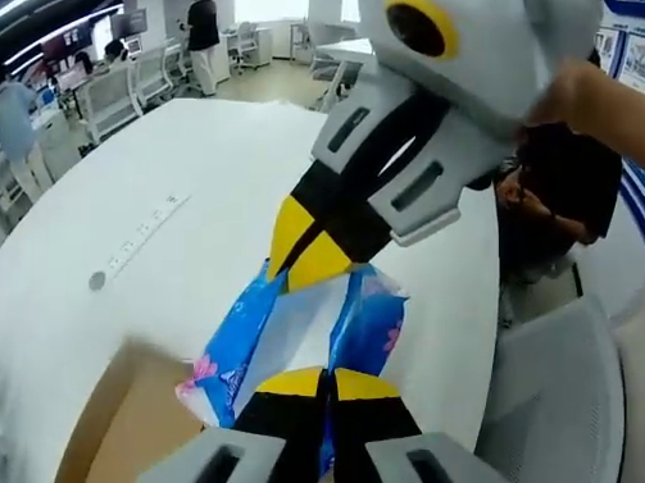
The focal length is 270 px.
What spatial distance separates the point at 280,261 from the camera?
138 mm

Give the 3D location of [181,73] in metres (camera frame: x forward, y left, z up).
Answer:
(2.545, 1.768, 2.084)

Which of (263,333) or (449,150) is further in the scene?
(263,333)

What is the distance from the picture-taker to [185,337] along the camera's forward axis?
298 millimetres

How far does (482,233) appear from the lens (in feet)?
1.43

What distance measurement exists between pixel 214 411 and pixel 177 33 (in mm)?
4047

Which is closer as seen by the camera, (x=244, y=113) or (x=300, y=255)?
(x=300, y=255)

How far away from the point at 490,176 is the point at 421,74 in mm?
51

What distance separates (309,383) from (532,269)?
3.423 feet

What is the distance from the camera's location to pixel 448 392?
26.1 cm

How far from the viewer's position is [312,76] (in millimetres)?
2148

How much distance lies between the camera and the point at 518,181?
29.51 inches

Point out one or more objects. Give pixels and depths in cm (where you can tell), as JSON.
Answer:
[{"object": "blue soft pack", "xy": [291, 335], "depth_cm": 13.8}, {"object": "brown box", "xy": [125, 428]}, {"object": "white table", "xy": [187, 191], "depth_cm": 48.1}]

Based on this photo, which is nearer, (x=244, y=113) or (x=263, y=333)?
(x=263, y=333)

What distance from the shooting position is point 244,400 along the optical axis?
0.11 meters

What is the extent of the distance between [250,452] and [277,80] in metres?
3.90

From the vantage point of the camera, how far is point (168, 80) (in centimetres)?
211.1

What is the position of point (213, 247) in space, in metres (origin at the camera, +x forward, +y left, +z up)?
(0.394, 0.168, -0.010)
